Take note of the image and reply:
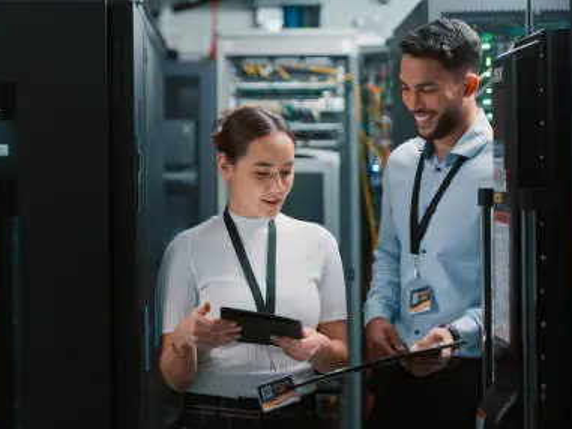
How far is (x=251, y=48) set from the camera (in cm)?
385

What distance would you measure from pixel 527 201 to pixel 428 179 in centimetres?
101

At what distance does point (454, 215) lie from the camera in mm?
2094

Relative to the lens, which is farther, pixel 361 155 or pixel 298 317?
pixel 361 155

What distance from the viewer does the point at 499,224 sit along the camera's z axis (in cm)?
131

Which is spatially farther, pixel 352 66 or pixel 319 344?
pixel 352 66

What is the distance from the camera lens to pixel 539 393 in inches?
46.5

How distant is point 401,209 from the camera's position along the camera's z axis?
7.38 ft

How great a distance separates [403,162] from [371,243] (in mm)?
1482

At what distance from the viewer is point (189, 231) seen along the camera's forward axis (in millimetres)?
2139

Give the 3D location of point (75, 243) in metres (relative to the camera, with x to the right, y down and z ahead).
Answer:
(-0.46, 0.06, 1.87)

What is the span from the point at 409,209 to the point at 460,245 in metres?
0.19

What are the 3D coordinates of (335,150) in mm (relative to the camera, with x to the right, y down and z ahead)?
(226, -290, 3895)

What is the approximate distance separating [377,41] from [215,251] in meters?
3.21

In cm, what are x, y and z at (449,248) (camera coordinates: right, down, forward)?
(40, 8, 209)

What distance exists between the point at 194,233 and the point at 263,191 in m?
0.20

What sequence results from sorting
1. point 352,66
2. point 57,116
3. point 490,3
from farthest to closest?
point 352,66 > point 490,3 > point 57,116

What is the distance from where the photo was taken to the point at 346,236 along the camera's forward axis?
148 inches

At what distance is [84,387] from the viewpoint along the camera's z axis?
74.2 inches

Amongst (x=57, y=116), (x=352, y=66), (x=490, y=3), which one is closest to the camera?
(x=57, y=116)

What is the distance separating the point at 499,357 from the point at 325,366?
829 mm

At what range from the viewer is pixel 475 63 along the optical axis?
216 centimetres

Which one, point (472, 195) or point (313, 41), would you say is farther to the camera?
point (313, 41)
